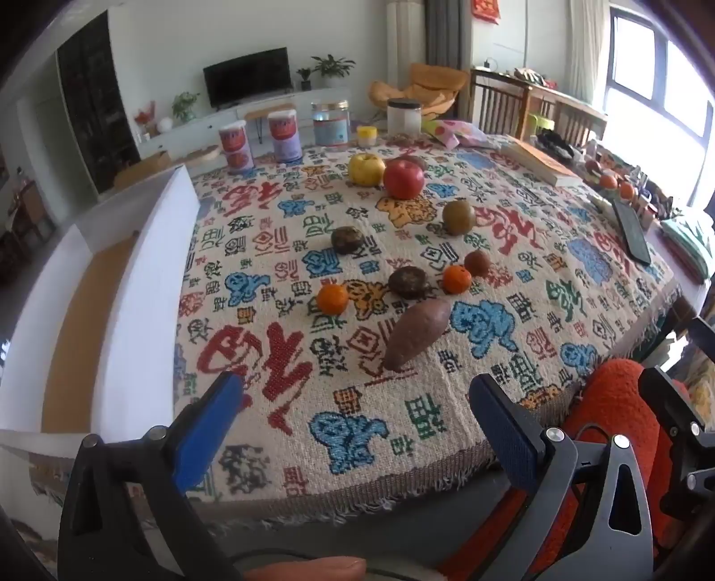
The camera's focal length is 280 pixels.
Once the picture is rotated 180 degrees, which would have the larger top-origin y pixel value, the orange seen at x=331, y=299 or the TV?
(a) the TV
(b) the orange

(a)

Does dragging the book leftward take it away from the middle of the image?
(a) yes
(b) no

(b)

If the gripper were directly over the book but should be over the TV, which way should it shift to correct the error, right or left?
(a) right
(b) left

(b)

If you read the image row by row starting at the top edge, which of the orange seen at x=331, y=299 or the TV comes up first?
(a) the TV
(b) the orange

(a)

